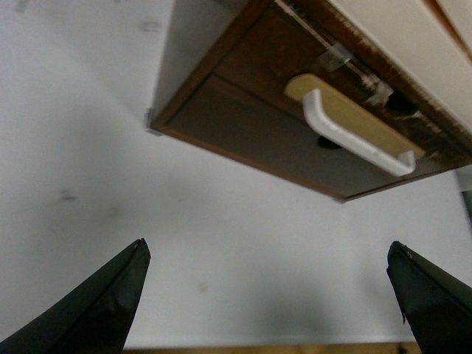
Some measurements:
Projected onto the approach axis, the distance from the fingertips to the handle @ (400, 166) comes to twenty centimetres.
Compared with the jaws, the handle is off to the right.
